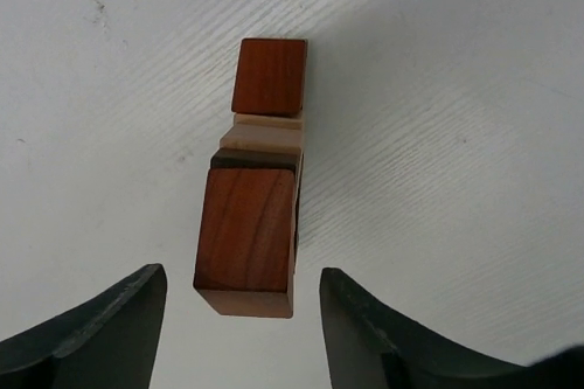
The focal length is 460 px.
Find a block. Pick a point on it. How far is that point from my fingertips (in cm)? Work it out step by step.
Where the fingertips would meet: at (242, 276), depth ≈ 14.9 cm
Block: at (270, 76), depth ≈ 20.0 cm
Ahead = object depth − fingertip depth = 20.0 − 14.9 = 5.1 cm
Right of the fingertips ≈ 1.0 cm
Down from the fingertips ≈ -8.2 cm
Straight-line distance = √(ahead² + right² + down²) = √(5.1² + 1.0² + (-8.2)²) = 9.7 cm
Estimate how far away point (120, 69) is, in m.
0.252
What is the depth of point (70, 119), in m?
0.267
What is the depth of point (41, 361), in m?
0.072
